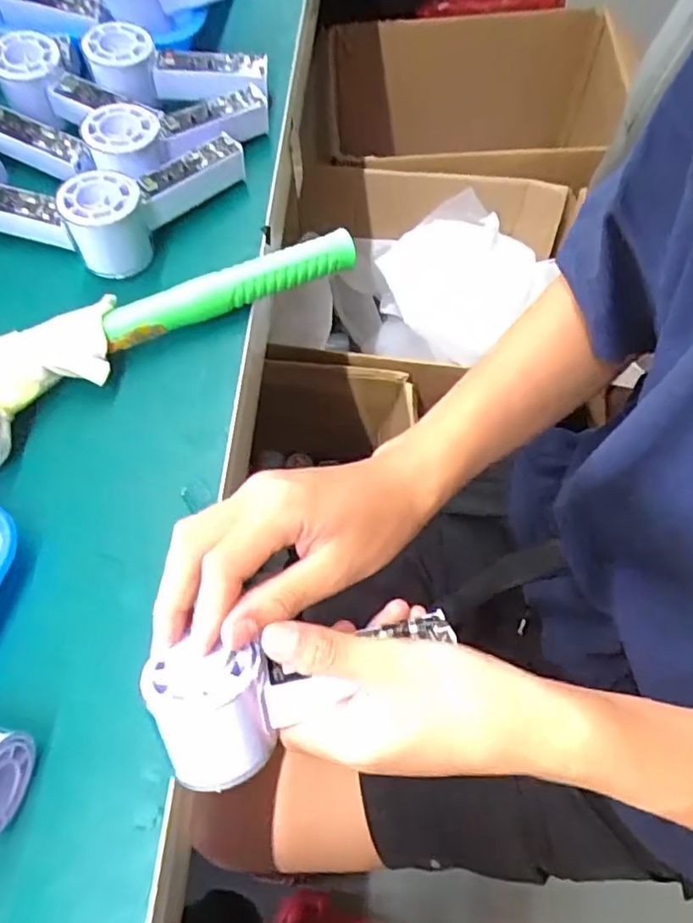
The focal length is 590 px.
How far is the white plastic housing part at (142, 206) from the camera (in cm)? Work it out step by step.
Opposite edges: (61, 221), (245, 170)
Physical span ≈ 14.8 cm
Apparent span = √((245 − 61)² + (221 − 170)²) = 191 px
Depth = focal length × physical span ÷ apparent span = 590 × 14.8 ÷ 191 = 45.7 cm
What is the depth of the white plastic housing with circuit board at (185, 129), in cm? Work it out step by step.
Opposite edges: (84, 146), (268, 122)
Physical span ≈ 15.2 cm
Apparent span = √((268 − 84)² + (146 − 122)²) = 186 px
Depth = focal length × physical span ÷ apparent span = 590 × 15.2 ÷ 186 = 48.2 cm
